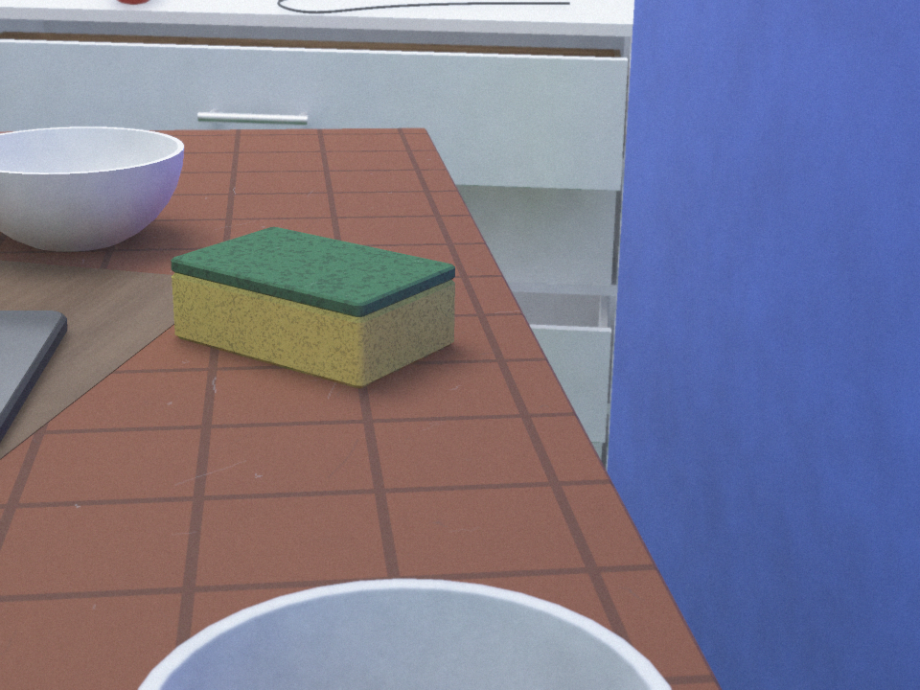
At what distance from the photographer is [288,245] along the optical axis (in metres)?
0.613

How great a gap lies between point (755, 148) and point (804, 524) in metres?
0.215

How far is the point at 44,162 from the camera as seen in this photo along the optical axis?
2.562 feet

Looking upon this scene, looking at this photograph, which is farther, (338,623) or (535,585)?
(535,585)

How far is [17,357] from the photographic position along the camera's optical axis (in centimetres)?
55.5

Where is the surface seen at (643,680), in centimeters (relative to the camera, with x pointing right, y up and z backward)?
(2.9, -5.3, -22.0)

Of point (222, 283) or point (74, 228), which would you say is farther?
point (74, 228)

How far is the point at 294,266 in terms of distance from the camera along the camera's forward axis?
0.584 meters

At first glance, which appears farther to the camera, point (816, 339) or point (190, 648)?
point (816, 339)

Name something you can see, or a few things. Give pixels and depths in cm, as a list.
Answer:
- bowl (84,195): 68.7 cm

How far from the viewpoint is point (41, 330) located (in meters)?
0.586

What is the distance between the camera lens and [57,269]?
0.695 metres

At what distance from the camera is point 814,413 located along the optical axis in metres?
0.716

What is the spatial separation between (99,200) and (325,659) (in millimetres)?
488

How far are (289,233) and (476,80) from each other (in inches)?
35.91

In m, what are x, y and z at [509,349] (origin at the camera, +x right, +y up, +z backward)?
(0.021, -0.002, -0.599)

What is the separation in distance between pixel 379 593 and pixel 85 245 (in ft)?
1.685

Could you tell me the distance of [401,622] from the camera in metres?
0.247
